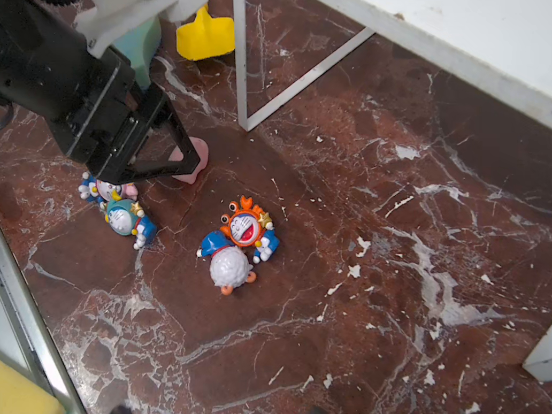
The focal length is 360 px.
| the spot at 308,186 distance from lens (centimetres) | 33.8 |
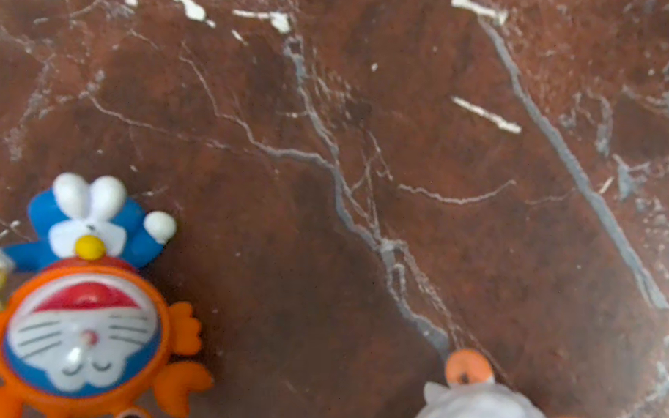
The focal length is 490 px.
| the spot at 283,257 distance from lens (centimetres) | 11.4 |
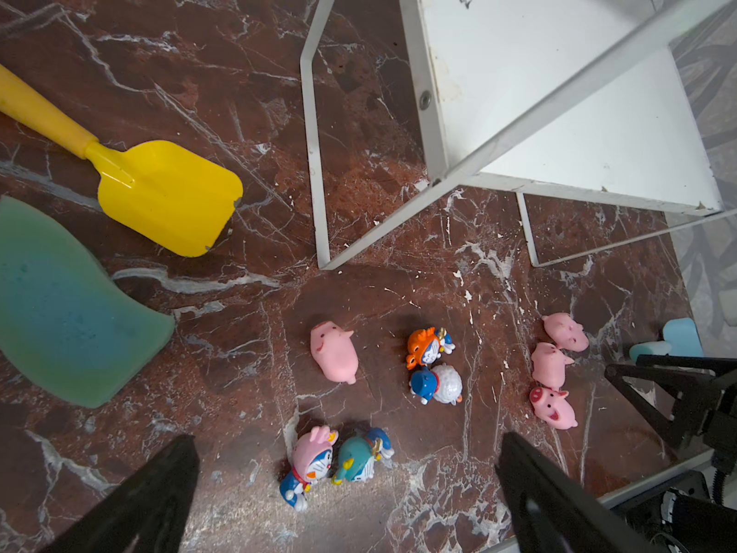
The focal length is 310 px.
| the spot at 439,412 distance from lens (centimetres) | 30.0 |
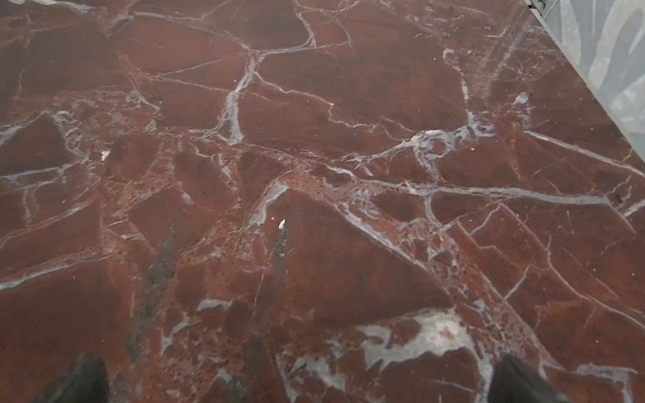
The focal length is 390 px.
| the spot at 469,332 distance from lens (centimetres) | 19.1 |
